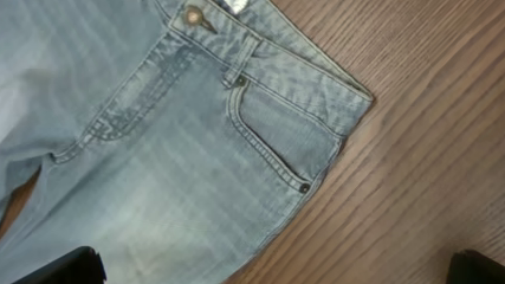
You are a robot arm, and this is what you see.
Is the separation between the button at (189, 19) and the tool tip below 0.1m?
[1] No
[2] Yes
1
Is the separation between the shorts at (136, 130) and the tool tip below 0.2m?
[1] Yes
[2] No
2
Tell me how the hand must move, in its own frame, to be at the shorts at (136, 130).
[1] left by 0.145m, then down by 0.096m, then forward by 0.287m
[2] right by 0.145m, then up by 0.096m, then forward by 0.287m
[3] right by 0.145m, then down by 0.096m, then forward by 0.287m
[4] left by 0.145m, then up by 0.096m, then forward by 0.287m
1
